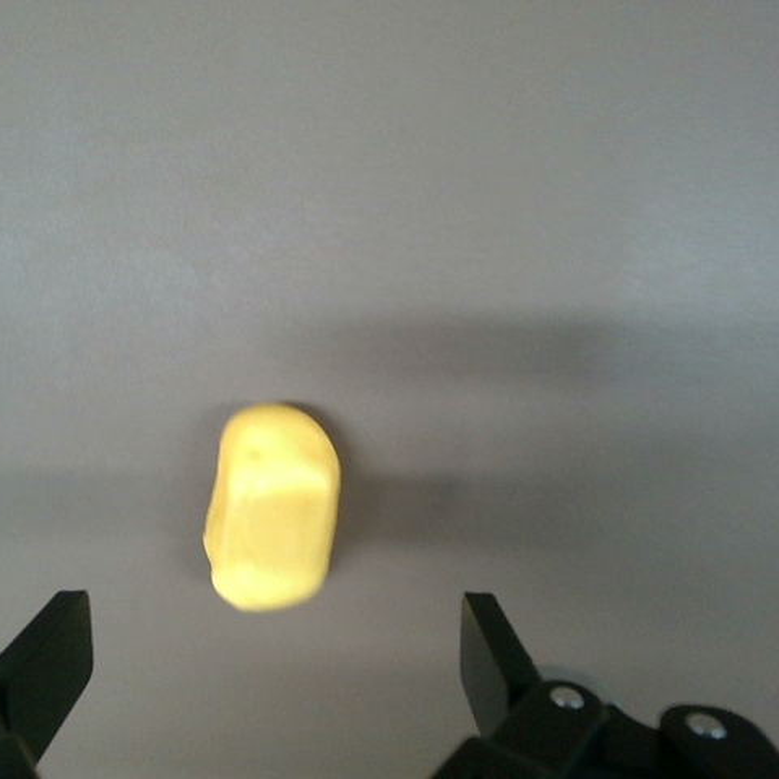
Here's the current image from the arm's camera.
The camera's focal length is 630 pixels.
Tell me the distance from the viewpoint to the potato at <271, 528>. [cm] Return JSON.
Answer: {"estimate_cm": 25.8}
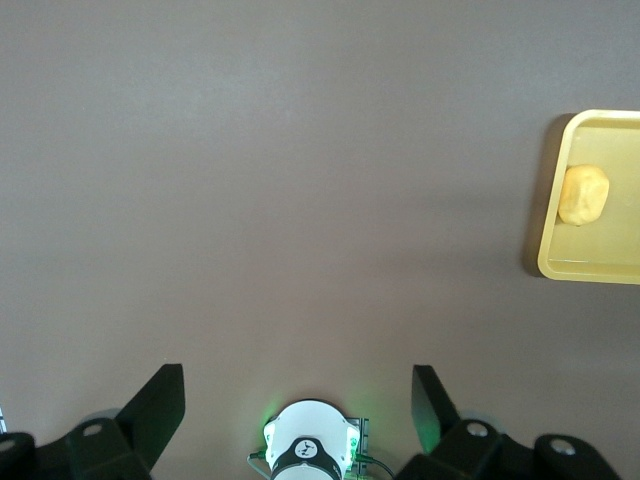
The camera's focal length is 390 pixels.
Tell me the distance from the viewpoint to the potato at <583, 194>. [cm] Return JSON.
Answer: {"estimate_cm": 56.5}
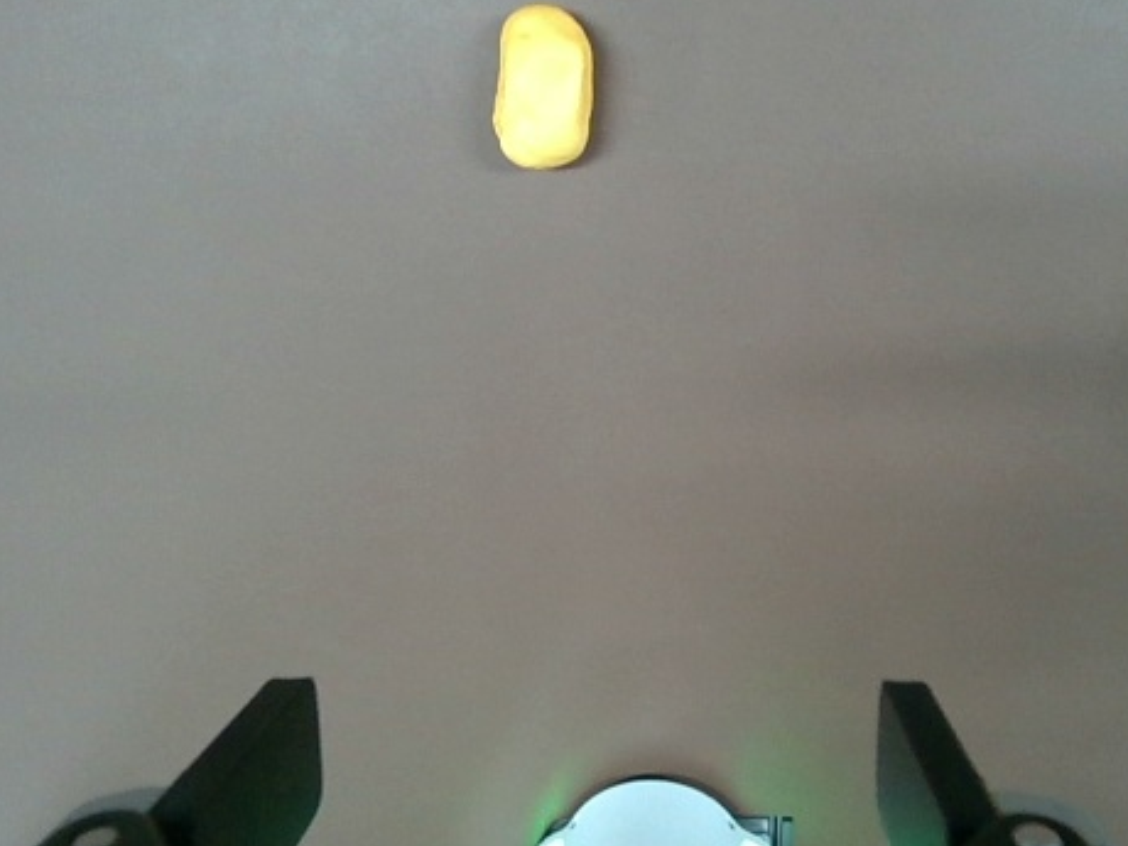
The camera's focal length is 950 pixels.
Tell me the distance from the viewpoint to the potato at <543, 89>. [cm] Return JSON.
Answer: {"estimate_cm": 53.6}
